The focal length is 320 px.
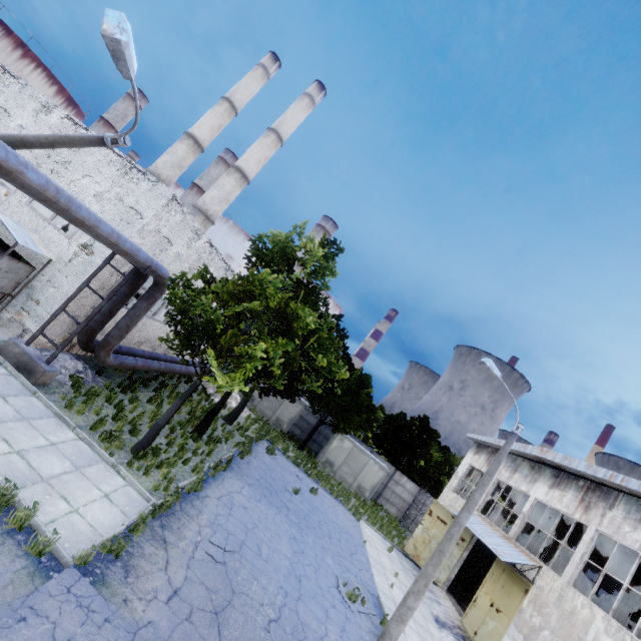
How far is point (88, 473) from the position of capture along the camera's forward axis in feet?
27.6

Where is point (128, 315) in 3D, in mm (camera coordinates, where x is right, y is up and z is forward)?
(-7443, 175, 12438)

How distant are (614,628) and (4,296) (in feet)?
82.1

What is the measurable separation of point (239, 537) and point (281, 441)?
48.1 ft

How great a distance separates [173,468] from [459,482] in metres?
23.0

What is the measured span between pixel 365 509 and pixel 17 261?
1022 inches

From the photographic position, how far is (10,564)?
212 inches

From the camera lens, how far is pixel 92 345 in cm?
1282

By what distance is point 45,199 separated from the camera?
715 centimetres

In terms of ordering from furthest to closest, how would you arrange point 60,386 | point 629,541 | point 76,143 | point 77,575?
1. point 629,541
2. point 60,386
3. point 76,143
4. point 77,575

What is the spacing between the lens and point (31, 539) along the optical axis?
576 centimetres

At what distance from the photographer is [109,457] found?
9328mm

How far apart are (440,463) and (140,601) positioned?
107ft

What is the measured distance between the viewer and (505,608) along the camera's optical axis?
594 inches

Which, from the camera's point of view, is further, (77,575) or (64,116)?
(64,116)

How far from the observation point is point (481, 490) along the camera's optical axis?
37.7 feet

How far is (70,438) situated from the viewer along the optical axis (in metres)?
9.12

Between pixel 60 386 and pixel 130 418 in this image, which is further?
pixel 130 418

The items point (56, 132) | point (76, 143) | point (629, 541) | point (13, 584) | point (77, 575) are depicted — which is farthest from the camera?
point (56, 132)

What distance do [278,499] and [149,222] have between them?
543 inches

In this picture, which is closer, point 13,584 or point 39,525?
point 13,584

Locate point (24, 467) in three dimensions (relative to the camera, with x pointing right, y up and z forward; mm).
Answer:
(-6673, -3308, 7227)

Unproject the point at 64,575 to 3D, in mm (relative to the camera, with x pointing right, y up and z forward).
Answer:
(-4641, -4623, 5812)
